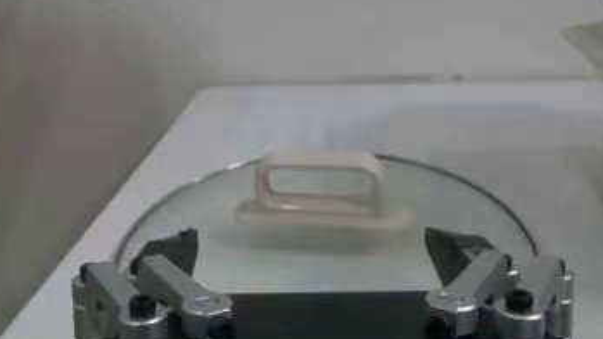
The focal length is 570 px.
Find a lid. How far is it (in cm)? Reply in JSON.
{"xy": [325, 244], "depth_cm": 39.6}
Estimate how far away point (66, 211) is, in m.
0.851
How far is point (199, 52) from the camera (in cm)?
74.1
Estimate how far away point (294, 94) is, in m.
0.700
